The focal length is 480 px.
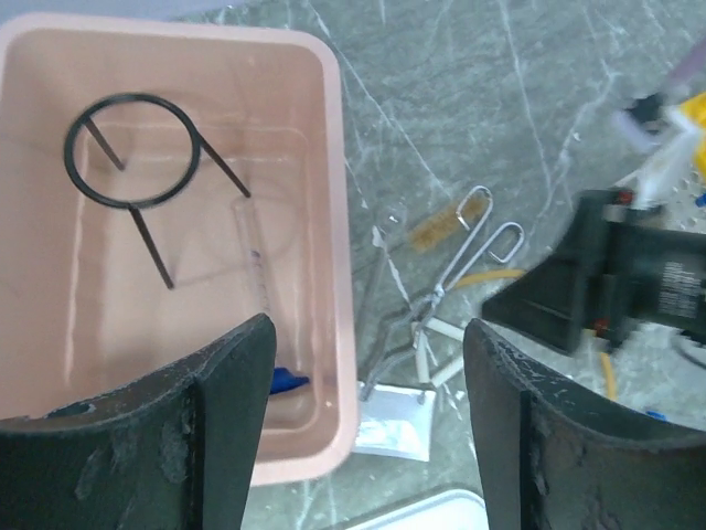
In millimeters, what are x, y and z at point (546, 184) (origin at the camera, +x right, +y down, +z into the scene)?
(208, -86, 495)

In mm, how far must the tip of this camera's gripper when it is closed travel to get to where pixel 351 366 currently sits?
139

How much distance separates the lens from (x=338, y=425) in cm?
27.3

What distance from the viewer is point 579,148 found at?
0.512 metres

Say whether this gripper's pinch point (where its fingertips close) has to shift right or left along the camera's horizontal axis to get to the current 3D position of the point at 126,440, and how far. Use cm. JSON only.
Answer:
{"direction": "left", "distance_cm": 3.6}

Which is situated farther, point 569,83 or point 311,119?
point 569,83

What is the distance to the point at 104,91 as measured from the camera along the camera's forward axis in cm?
36.4

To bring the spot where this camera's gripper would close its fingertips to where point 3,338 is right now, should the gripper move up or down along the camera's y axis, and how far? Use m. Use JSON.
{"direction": "down", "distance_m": 0.027}

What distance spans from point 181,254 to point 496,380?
1.238ft

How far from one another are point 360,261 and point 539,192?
8.23 inches

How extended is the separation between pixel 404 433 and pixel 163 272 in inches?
9.53

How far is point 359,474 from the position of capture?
1.319 feet

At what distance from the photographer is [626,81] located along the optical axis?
54.5 centimetres

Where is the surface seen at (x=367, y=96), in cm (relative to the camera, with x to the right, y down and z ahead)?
(1.6, -17.4, 49.4)

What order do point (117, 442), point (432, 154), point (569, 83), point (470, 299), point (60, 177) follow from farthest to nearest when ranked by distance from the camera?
point (569, 83), point (432, 154), point (470, 299), point (60, 177), point (117, 442)

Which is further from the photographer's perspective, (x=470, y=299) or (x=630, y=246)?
(x=470, y=299)

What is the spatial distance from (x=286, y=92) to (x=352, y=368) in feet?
0.730

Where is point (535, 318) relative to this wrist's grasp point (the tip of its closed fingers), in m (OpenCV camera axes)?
(0.116, 0.017, 0.157)

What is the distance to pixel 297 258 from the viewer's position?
1.443ft

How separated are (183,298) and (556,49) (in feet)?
1.618

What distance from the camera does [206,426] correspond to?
3.72 inches

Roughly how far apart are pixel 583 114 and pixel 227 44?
399 millimetres

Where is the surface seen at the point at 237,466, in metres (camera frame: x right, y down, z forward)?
(-0.027, 0.047, 0.113)

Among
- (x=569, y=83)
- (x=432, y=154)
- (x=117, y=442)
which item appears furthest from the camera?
(x=569, y=83)

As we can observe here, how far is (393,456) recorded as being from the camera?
0.406 meters

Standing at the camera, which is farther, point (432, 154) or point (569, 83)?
point (569, 83)

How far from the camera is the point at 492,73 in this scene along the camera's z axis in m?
0.521
